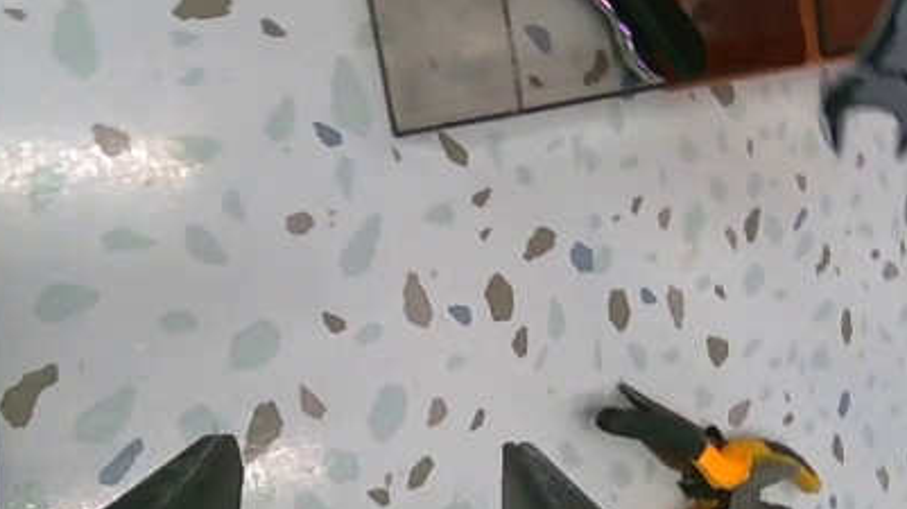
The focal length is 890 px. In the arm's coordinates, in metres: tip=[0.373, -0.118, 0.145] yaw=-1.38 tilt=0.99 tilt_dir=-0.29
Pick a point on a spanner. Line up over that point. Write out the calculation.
Spanner: at (883, 78)
Going straight down, the gripper lands at: (118, 393)
Error right in the image ≈ 0.162 m
Error up in the image ≈ 0.087 m
Image right, in the arm's axes = (cos(yaw), sin(yaw)) = (cos(-1.38), sin(-1.38)) = (0.190, -0.982)
Image up, in the arm's axes = (-sin(yaw), cos(yaw)) = (0.982, 0.190)
Move = error right × image right + error up × image up = 0.162 × (0.190, -0.982) + 0.087 × (0.982, 0.190) = (0.116, -0.143) m
Target = tip + move = (0.373, -0.118) + (0.116, -0.143) = (0.489, -0.261) m
Length of the move = √(0.116² + (-0.143)²) = 0.184 m
Lined up to begin with (within 0.02 m)? 0.184 ≥ 0.02, so no
